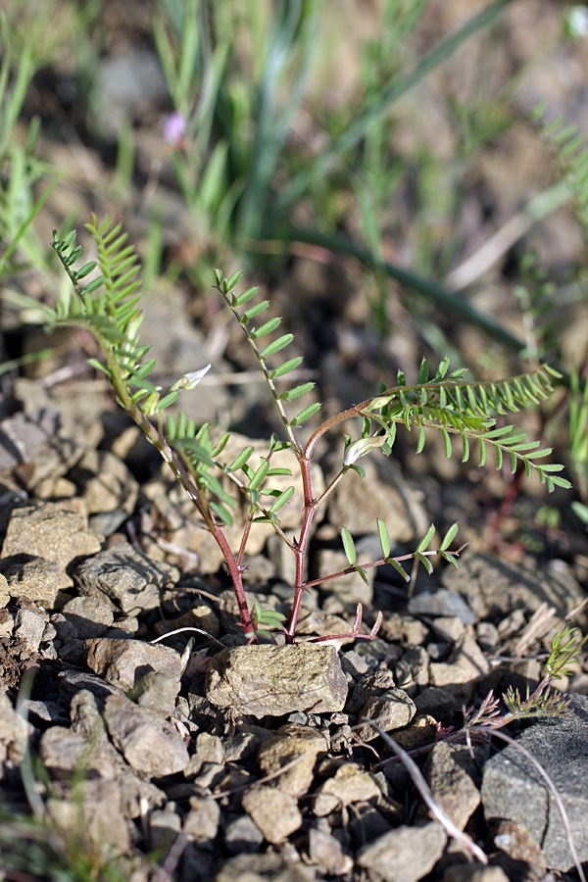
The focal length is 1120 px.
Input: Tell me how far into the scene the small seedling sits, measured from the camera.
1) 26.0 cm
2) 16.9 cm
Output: 1)
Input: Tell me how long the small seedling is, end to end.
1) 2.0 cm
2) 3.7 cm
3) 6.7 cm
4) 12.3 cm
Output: 4)
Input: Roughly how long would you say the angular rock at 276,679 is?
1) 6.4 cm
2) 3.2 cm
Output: 2)
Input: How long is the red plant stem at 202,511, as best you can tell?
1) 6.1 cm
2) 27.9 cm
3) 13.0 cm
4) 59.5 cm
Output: 1)
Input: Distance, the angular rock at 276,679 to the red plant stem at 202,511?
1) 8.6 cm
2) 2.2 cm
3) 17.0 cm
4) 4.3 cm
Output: 4)
